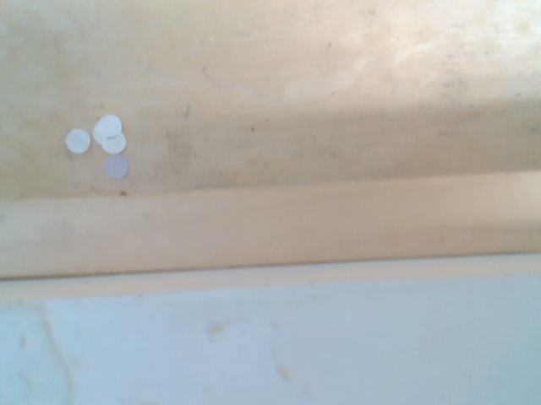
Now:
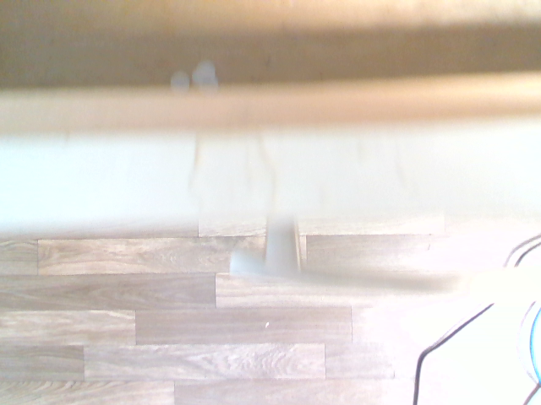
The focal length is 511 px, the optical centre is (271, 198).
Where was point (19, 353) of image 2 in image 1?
out of view
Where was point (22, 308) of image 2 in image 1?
out of view
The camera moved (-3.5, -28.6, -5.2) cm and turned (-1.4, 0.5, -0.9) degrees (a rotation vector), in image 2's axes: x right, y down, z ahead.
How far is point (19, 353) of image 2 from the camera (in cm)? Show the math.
In image 1: out of view, so can't triangulate
Depth by eye ≈ 95.4 cm
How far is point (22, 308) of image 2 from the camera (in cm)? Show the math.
In image 1: out of view, so can't triangulate
Depth by eye ≈ 95.2 cm
